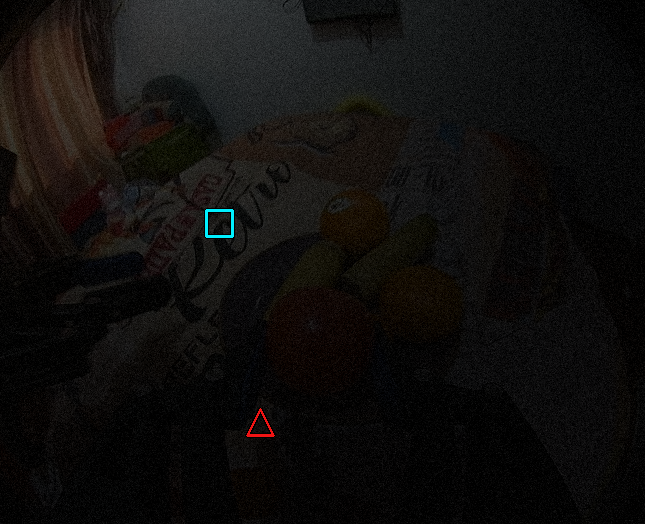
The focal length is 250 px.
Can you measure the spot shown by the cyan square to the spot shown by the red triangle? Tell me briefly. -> Straight line: 237mm.
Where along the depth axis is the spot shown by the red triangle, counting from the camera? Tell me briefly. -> 149mm from the camera.
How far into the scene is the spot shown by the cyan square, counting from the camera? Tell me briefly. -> Depth: 296mm.
